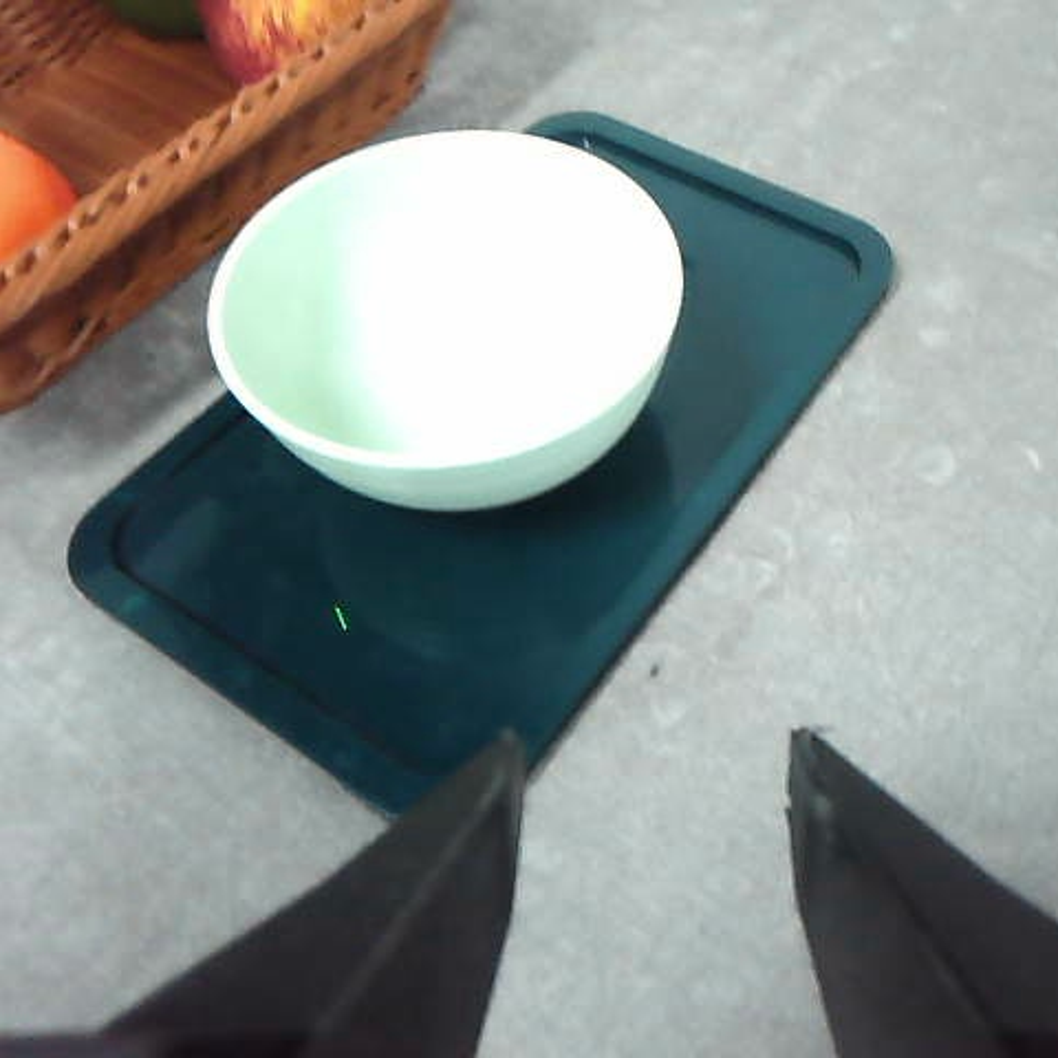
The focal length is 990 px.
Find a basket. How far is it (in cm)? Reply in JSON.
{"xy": [170, 155], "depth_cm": 32.3}
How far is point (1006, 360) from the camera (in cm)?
35.3
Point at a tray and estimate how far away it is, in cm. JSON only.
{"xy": [380, 633], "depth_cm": 29.3}
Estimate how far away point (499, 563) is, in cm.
30.6
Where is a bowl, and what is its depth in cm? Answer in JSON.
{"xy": [444, 314], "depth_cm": 33.6}
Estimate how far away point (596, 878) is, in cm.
25.9
